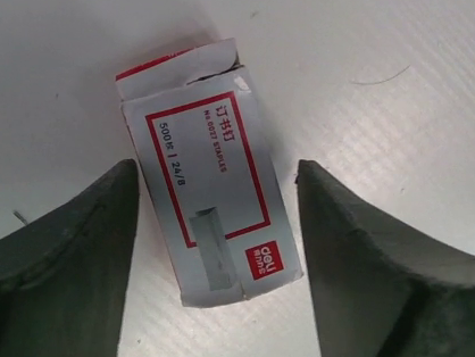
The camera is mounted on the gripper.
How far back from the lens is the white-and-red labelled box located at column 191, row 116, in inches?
About 5.5 in.
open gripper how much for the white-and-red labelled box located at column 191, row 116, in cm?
About 3.6 cm.
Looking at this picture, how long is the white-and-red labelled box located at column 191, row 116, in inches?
About 3.0 in.
